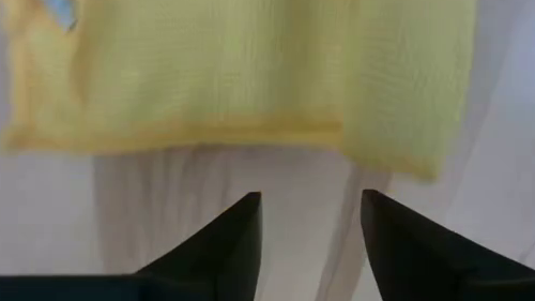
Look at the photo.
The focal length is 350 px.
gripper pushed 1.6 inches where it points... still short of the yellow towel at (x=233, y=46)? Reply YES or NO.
NO
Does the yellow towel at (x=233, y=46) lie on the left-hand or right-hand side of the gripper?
left
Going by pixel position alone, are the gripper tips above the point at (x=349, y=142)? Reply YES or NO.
NO
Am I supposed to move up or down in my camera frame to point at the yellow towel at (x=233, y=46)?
up
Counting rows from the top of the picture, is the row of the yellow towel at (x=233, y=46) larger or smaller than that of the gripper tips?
smaller
